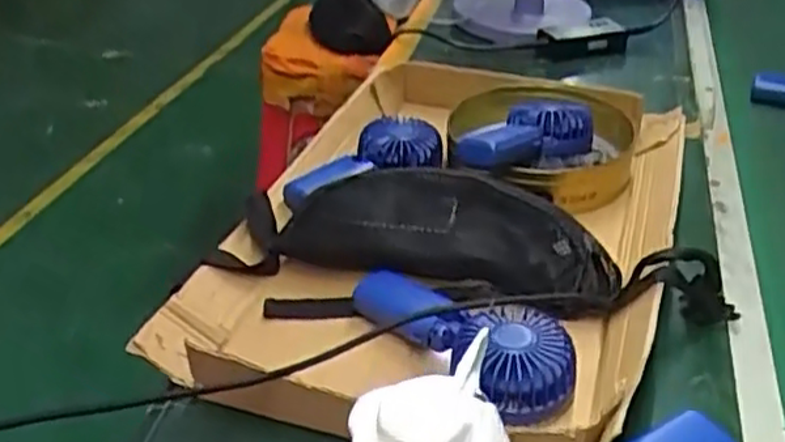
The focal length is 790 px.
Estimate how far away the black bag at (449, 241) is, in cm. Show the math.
Endpoints: (280, 231), (620, 281)
Physical span ≈ 28.5 cm
Span in the image = √((620 - 280)² + (281 - 231)²) = 344 px
Depth = focal length × physical span / span in the image = 790 × 28.5 / 344 = 65.5 cm
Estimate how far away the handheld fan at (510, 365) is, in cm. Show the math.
Endpoints: (372, 272), (559, 411)
Physical span ≈ 17.6 cm
Span in the image = √((559 - 372)² + (411 - 272)²) = 233 px
Depth = focal length × physical span / span in the image = 790 × 17.6 / 233 = 59.7 cm
